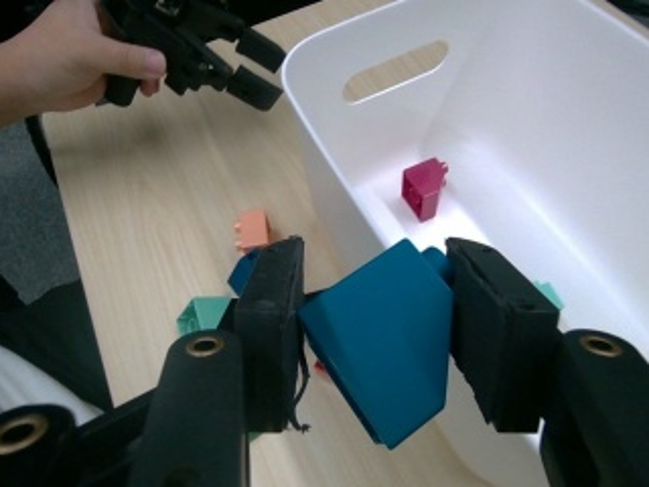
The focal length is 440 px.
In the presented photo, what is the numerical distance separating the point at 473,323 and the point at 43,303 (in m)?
0.457

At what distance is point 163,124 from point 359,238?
0.971 feet

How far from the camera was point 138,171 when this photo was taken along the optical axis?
40.3cm

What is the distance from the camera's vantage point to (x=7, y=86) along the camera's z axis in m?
0.315

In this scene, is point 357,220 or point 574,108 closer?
point 357,220

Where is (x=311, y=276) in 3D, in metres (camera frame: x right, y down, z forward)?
(-0.010, 0.025, 0.337)

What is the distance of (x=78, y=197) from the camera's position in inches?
15.47

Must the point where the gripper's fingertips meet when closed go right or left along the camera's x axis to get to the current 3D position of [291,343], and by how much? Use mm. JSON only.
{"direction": "left", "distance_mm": 18}

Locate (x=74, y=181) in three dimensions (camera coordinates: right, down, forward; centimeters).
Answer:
(-22.6, -5.6, 40.2)

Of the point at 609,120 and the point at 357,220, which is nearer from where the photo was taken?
the point at 357,220

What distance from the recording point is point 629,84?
0.243m

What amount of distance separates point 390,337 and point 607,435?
0.042m

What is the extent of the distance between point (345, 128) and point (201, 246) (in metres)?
0.148

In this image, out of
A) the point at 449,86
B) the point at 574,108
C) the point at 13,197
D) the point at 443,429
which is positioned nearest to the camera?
the point at 443,429

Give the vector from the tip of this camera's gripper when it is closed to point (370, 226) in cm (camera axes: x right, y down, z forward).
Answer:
(0.8, -1.4, 7.3)

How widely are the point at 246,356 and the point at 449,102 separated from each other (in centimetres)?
32.3

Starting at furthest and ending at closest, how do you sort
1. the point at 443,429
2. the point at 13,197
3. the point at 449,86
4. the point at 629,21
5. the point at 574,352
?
the point at 13,197, the point at 629,21, the point at 449,86, the point at 443,429, the point at 574,352

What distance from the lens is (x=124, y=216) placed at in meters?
0.379

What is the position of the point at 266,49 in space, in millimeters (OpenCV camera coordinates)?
(-50, -168, 382)

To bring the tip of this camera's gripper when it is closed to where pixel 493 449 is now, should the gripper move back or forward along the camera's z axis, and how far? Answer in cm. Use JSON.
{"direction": "forward", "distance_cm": 6.9}

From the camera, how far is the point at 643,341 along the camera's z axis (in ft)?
0.925

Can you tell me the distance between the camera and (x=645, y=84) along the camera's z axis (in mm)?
235

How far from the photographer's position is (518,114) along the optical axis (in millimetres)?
325

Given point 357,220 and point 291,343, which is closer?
point 291,343

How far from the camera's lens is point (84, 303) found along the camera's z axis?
1.371 ft

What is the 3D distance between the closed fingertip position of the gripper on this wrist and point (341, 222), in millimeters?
135

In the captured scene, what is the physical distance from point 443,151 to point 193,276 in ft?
0.757
